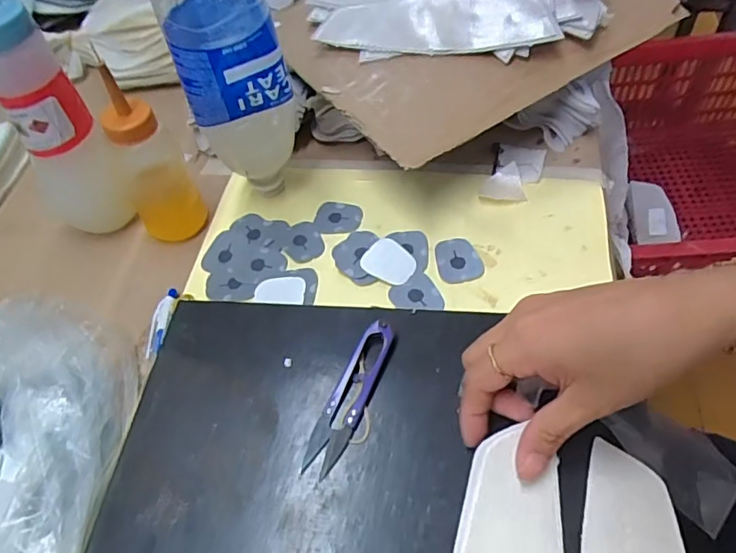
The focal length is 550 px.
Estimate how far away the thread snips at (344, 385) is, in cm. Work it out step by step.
Edges: (382, 321), (300, 475)
Actual size ~ 10.5 cm
Size in pixels = sqrt((382 - 300)**2 + (475 - 321)**2) = 174 px
Depth = focal length * actual size / size in pixels = 550 * 10.5 / 174 = 33.2 cm
